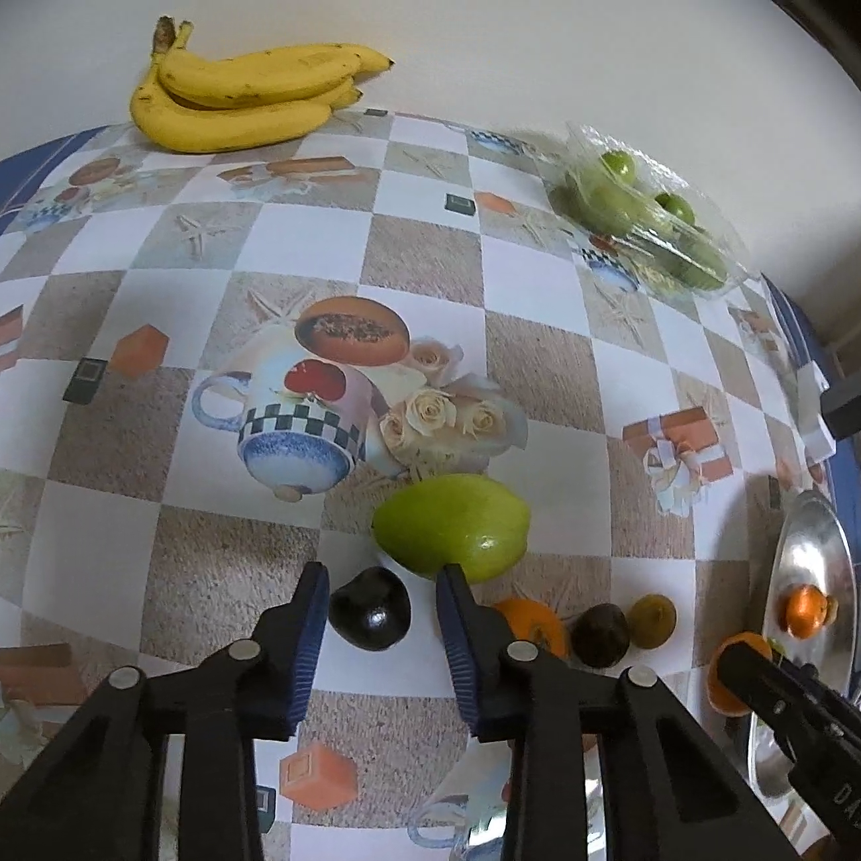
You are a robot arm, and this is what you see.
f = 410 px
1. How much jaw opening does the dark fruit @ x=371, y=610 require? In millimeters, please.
Roughly 27 mm.
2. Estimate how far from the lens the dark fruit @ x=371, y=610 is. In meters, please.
Around 0.124 m.
